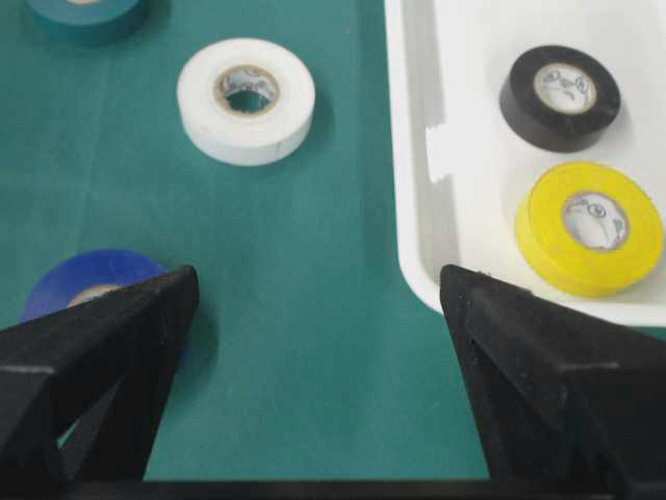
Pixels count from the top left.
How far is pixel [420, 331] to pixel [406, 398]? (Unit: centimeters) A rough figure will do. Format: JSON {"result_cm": 4}
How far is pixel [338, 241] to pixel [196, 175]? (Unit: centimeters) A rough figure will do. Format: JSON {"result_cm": 9}
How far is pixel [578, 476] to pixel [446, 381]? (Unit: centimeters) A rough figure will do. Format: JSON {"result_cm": 24}
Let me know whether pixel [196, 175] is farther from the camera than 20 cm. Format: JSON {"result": true}
